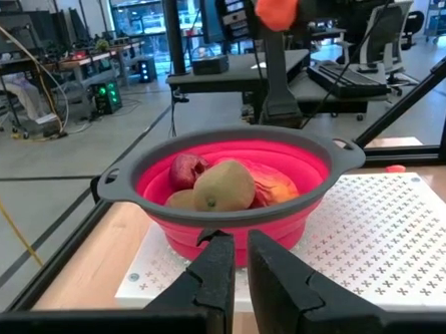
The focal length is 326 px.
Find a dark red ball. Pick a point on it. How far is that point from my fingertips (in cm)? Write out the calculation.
Where the fingertips would meet: at (238, 240), depth ≈ 11.0 cm
Dark red ball: at (186, 170), depth ≈ 32.2 cm
Ahead = object depth - fingertip depth = 32.2 - 11.0 = 21.2 cm
Right of the fingertips ≈ -3.1 cm
Down from the fingertips ≈ -3.2 cm
Straight-line distance = √(ahead² + right² + down²) = √(21.2² + (-3.1)² + (-3.2)²) = 21.7 cm
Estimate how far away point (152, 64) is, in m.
5.75
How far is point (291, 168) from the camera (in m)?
0.34
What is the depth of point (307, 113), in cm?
108.4
